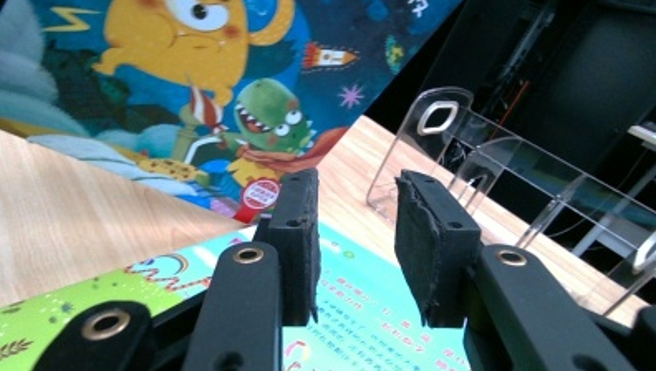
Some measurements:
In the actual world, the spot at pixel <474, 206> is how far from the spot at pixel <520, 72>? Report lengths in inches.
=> ~66.8 in
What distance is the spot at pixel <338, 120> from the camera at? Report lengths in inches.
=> ~11.1 in
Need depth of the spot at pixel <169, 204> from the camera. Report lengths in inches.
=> ~12.9 in
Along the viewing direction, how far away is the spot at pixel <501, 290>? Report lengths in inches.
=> ~2.4 in
